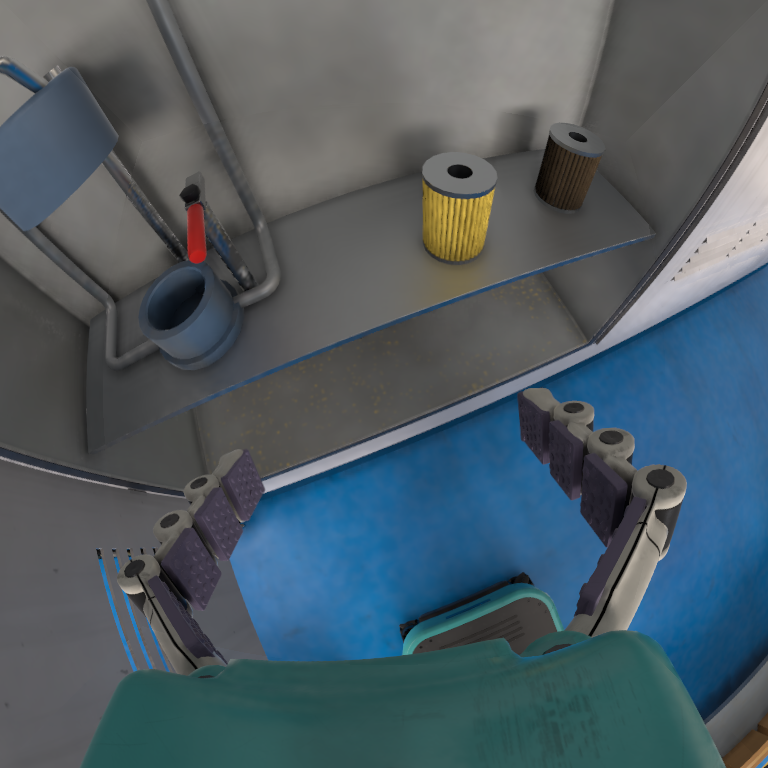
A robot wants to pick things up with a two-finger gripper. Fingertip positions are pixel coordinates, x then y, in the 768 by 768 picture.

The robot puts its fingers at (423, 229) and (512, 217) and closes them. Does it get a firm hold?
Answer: No

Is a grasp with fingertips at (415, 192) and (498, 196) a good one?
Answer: Yes

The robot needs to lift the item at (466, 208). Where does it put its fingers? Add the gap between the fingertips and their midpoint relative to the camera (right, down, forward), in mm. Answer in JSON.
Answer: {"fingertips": [[412, 191], [503, 202]], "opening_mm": 90, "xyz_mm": [72, -183, 311]}

